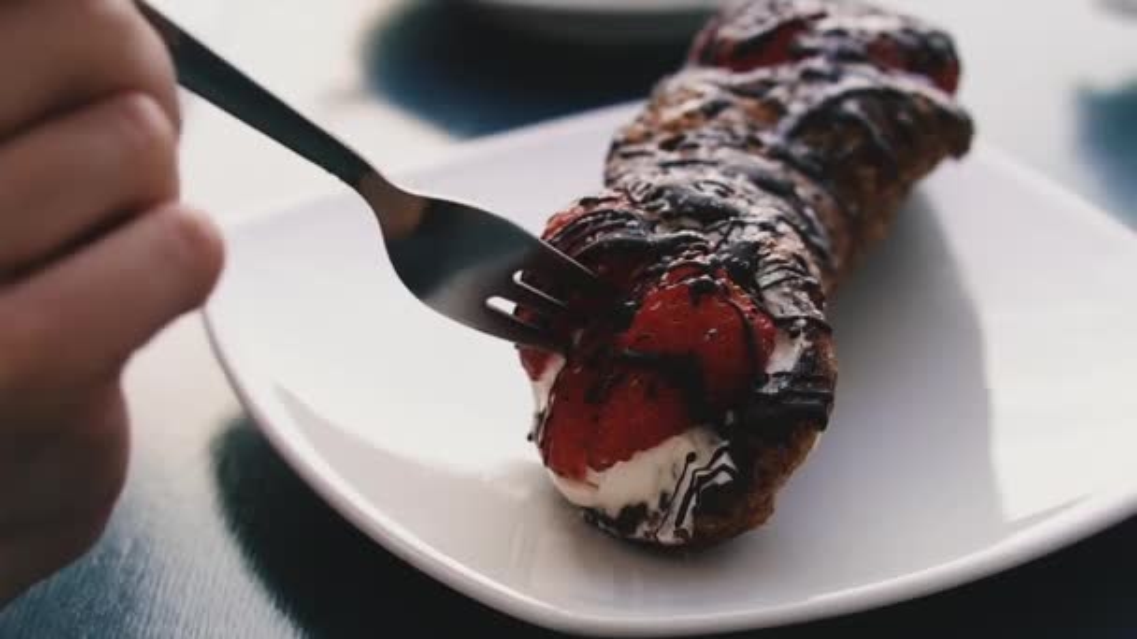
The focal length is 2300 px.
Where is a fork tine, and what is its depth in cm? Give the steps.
Pixel: (517, 329)
Endpoints: (481, 316), (563, 348)
Apparent size = sqrt((563 - 481)^2 + (348 - 316)^2) = 88 px
Actual size: about 1.5 cm
Distance = focal length * actual size / apparent size = 2300 * 1.5 / 88 = 39.2 cm
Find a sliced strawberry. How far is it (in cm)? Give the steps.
Pixel: (704, 331)
Endpoints: (644, 299), (763, 361)
Apparent size = sqrt((763 - 644)^2 + (361 - 299)^2) = 134 px
Actual size: about 2.2 cm
Distance = focal length * actual size / apparent size = 2300 * 2.2 / 134 = 37.8 cm
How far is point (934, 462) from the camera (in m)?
0.422
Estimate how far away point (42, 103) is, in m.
0.314
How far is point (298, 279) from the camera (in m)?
0.482
